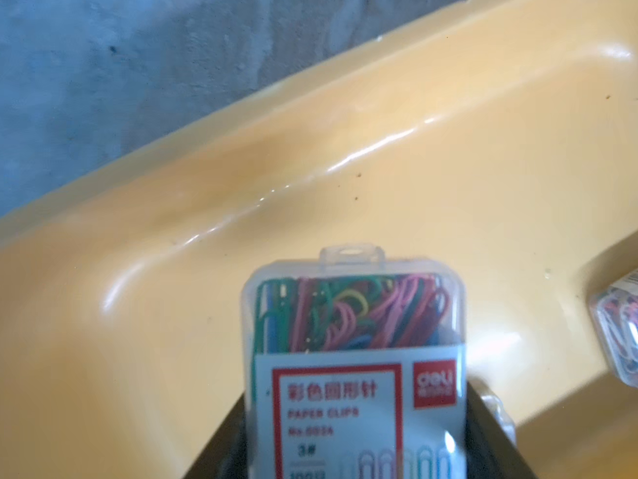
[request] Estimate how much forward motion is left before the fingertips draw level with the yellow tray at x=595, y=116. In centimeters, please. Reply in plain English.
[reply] For the fingertips to be even with the yellow tray at x=595, y=116, the arm must advance 12.5 cm.
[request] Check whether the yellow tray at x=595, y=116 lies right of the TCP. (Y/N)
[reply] Y
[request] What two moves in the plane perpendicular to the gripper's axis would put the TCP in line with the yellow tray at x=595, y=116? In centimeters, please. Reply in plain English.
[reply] In the gripper frame, pointing the fingers straight at the yellow tray at x=595, y=116 calls for a shift of 13.5 cm to the right and 4.8 cm up.
